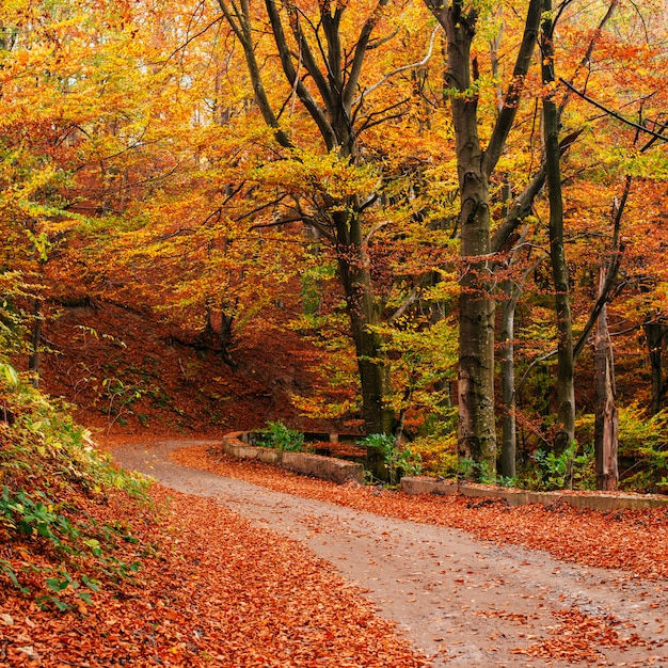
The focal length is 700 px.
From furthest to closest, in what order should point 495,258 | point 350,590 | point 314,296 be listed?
point 314,296
point 495,258
point 350,590

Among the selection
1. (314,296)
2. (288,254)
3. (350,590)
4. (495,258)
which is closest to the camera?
(350,590)

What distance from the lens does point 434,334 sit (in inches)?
554

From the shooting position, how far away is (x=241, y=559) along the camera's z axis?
6.94m

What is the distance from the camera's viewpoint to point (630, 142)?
1379cm

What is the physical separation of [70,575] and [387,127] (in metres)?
15.0

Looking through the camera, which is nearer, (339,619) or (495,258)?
(339,619)

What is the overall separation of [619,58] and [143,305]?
70.2 feet

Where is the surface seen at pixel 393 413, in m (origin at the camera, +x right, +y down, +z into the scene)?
(1.30, 1.74, 15.29)

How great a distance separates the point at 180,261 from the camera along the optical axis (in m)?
15.3

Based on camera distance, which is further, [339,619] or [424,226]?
[424,226]

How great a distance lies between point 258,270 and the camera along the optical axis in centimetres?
1603

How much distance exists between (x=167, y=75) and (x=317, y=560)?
11.4 metres

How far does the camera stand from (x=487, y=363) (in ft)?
38.2

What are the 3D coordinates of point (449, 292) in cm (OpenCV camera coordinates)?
(219, -78, 1320)

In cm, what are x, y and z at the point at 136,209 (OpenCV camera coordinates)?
(-448, -281, 1580)

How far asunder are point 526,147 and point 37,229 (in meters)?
11.3

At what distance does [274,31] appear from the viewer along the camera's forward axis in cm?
1353

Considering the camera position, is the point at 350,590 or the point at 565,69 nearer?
the point at 350,590

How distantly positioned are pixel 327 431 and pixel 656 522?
61.3 feet

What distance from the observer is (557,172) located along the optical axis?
11789mm

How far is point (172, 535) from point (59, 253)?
11.0 meters

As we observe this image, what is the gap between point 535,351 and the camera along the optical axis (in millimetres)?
16359
